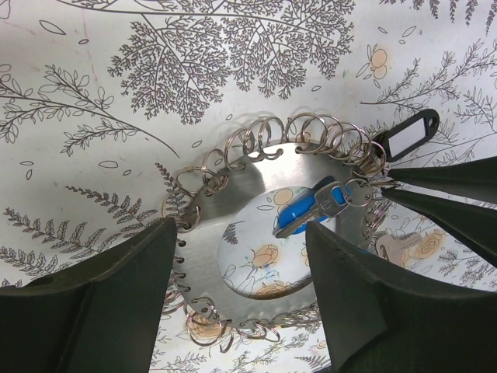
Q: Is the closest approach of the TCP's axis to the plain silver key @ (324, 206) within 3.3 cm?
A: no
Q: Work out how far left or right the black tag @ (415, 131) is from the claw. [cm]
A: For the black tag @ (415, 131): 11.3 cm to the right.
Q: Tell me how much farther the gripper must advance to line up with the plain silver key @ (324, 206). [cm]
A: Around 3.1 cm forward.
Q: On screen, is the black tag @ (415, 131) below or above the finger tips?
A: The black tag @ (415, 131) appears above the finger tips in the camera image.
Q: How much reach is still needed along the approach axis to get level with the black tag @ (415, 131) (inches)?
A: The black tag @ (415, 131): 2.9 in.
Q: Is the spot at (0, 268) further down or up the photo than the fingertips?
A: The spot at (0, 268) is further down in the photo.
